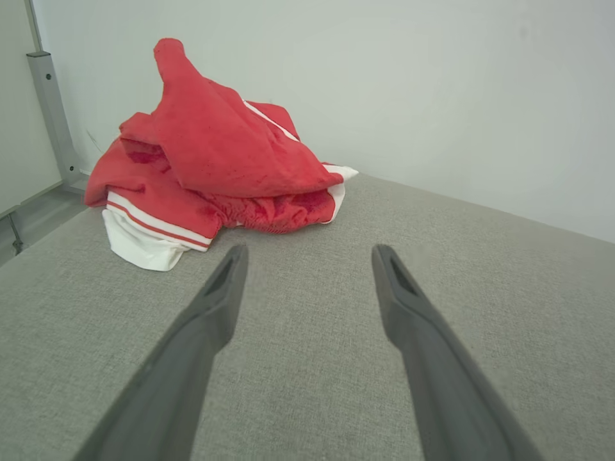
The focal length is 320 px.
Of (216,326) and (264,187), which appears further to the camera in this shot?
(264,187)

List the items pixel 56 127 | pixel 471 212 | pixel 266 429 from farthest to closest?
1. pixel 56 127
2. pixel 471 212
3. pixel 266 429

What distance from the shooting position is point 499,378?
0.219 m

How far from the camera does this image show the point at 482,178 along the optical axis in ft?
1.967

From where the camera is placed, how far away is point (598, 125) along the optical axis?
0.510 metres

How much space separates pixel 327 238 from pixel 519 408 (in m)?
0.193

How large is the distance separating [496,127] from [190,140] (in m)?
0.544

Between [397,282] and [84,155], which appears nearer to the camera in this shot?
[397,282]

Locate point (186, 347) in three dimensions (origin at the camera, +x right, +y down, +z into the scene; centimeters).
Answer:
(-2.7, 2.6, 6.9)

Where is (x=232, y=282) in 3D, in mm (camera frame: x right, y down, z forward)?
(-21, 14, 88)

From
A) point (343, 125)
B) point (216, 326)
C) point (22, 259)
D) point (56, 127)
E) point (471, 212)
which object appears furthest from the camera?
point (56, 127)

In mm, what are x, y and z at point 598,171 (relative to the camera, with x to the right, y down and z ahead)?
(529, -106, 549)

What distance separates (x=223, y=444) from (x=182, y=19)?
0.667 meters

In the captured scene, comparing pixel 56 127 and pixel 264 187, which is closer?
pixel 264 187

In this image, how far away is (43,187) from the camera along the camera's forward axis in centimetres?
71.6

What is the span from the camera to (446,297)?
10.58 inches

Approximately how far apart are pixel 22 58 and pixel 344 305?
79.9cm

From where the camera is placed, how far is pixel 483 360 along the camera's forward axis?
0.749 ft

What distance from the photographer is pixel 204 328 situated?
0.246 ft

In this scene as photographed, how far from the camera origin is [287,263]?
0.273 m

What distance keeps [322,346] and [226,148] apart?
0.521 feet

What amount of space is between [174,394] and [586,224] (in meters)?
0.794

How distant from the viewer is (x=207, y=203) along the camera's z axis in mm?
264
